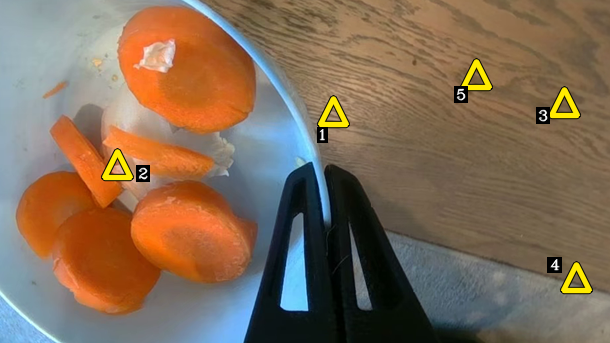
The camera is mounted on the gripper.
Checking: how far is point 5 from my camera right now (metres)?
0.484
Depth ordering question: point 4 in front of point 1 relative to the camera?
no
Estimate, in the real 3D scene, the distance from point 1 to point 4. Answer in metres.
0.471
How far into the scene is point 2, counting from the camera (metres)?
0.146
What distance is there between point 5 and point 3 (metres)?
0.113
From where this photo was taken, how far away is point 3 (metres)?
0.501
